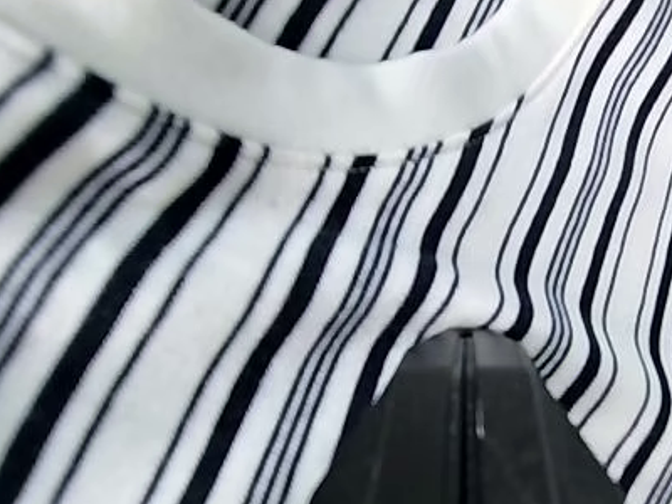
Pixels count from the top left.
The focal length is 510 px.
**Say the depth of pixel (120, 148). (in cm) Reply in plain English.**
Estimated at 8.1 cm.

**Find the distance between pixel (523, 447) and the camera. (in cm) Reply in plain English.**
I'd estimate 5.9 cm.

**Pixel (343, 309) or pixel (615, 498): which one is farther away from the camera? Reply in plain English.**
Pixel (343, 309) is further.

